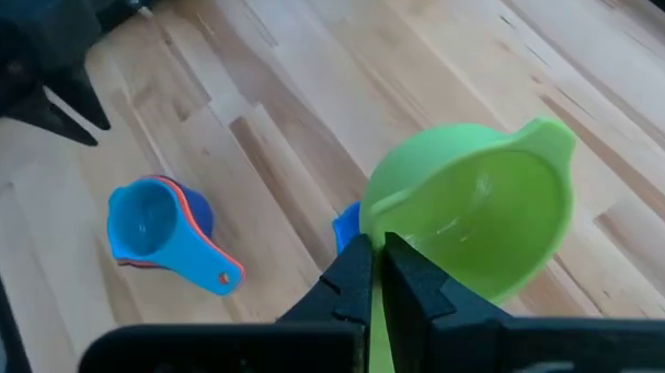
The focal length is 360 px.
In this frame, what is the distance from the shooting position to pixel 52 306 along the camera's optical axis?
15.42 inches

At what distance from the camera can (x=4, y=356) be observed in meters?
0.390

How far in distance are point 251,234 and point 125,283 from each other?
149mm

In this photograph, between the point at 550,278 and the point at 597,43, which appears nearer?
the point at 550,278

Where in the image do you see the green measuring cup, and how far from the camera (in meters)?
[478,220], 0.138 meters

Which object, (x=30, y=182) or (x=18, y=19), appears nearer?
(x=18, y=19)

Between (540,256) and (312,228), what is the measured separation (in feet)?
0.810

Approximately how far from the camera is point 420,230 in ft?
0.460

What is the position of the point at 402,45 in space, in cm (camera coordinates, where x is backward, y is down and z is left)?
(-37.8, -15.1, -7.5)

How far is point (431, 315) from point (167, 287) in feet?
1.218

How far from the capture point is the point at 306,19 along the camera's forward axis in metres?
0.411

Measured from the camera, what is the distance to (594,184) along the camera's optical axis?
12.08 inches

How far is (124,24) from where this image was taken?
46.8 cm

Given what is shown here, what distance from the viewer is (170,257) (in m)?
0.305

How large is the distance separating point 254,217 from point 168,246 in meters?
0.089

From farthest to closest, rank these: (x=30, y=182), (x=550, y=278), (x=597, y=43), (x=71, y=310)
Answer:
(x=30, y=182) > (x=71, y=310) > (x=597, y=43) > (x=550, y=278)

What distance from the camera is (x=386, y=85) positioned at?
0.371 metres

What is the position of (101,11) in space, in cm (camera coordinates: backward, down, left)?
(-45.1, -22.1, 29.2)
